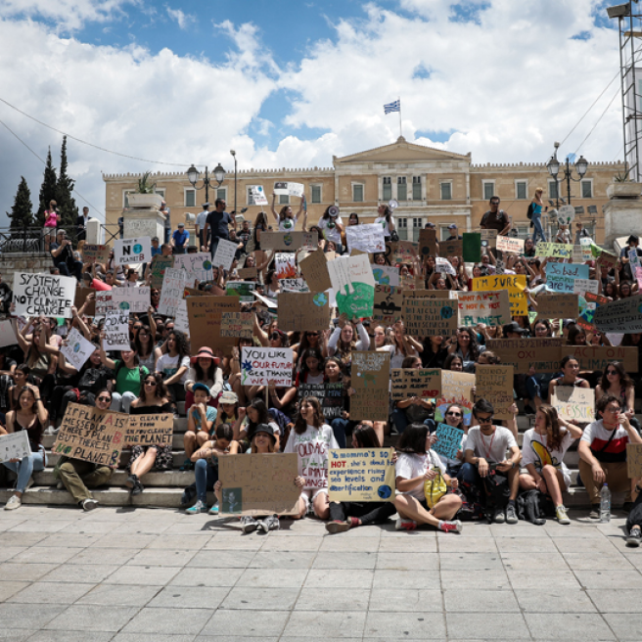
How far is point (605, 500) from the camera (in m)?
6.703
